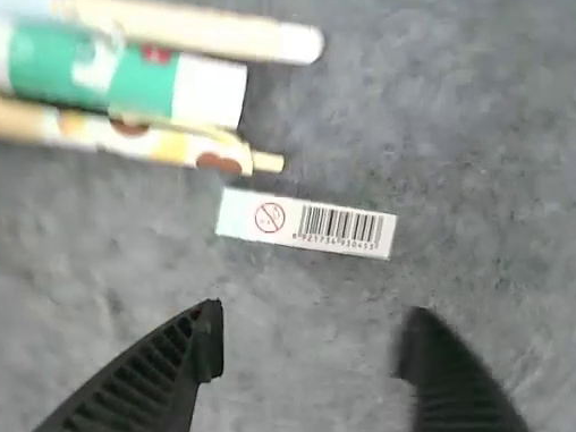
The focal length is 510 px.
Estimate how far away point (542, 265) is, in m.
0.20
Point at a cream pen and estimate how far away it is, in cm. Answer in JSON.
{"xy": [176, 30], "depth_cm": 16.9}
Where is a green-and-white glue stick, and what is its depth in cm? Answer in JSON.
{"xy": [103, 72], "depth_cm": 15.5}
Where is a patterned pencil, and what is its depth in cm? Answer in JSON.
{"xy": [96, 132], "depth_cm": 16.5}
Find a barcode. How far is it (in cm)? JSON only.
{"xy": [304, 223], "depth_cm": 17.3}
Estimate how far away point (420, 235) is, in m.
0.20
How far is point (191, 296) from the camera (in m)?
0.19
